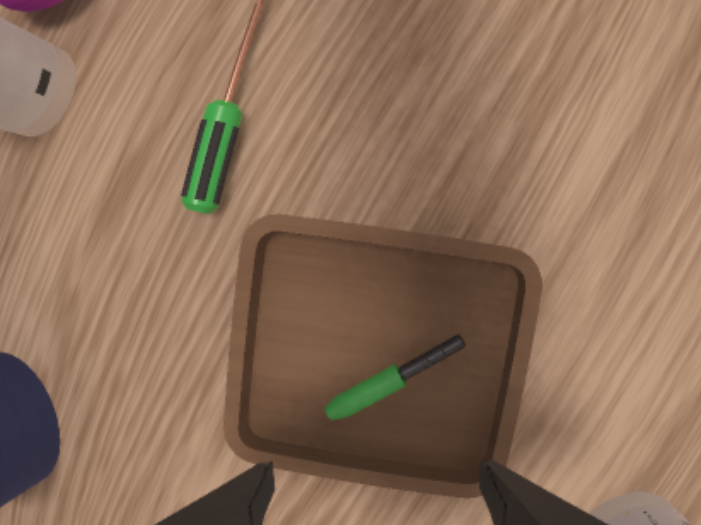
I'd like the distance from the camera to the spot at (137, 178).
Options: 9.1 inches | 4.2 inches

9.1 inches

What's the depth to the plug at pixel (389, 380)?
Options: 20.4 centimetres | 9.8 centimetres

20.4 centimetres

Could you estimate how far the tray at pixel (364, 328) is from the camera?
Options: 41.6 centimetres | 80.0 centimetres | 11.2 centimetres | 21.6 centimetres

21.6 centimetres

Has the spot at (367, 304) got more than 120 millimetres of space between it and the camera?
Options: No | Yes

Yes

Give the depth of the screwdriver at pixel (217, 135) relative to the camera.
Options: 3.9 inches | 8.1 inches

8.1 inches

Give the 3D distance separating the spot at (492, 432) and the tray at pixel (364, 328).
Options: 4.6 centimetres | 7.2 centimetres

7.2 centimetres

